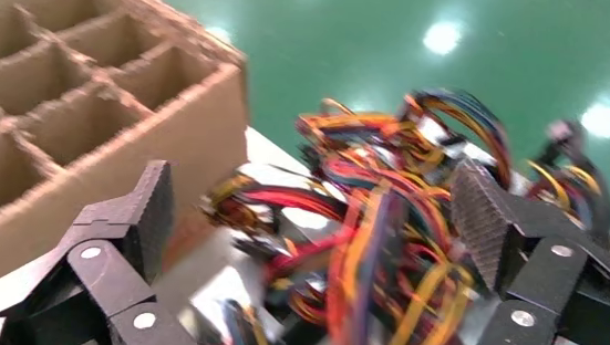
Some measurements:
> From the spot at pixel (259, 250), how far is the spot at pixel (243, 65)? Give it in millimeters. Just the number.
201
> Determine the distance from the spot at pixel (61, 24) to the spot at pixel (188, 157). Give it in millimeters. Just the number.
267
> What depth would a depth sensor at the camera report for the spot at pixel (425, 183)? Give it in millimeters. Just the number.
404
